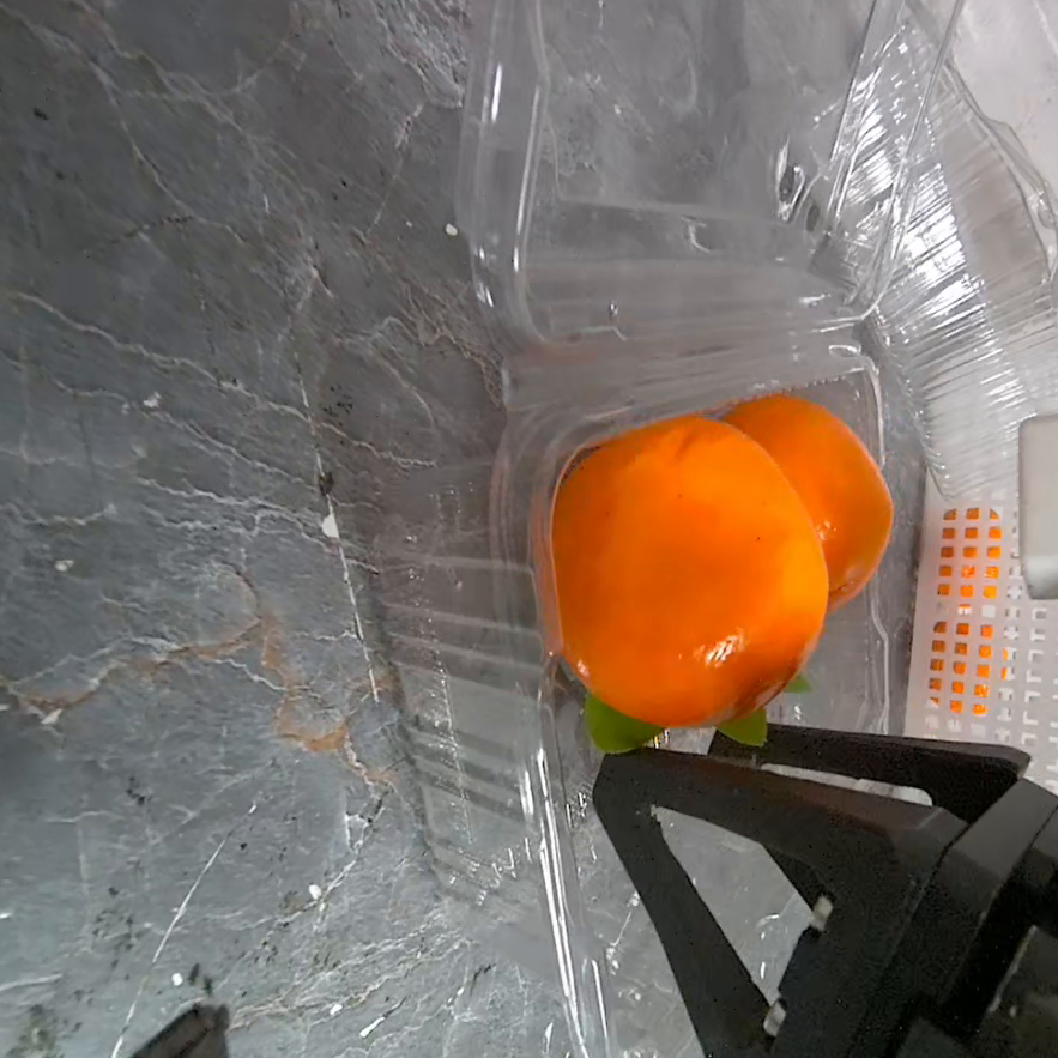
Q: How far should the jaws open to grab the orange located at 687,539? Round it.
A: 6 centimeters
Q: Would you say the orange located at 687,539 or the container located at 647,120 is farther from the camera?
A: the container
